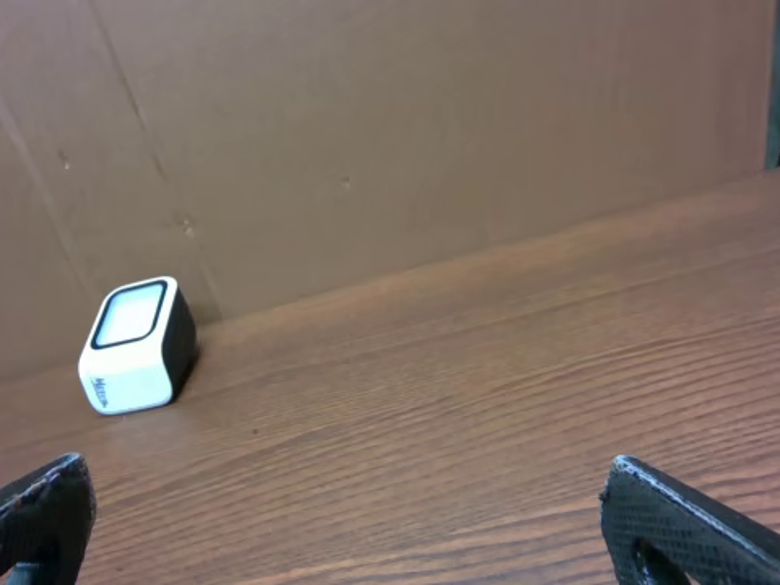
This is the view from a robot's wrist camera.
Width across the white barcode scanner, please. 4.6 inches
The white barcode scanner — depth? 19.6 inches
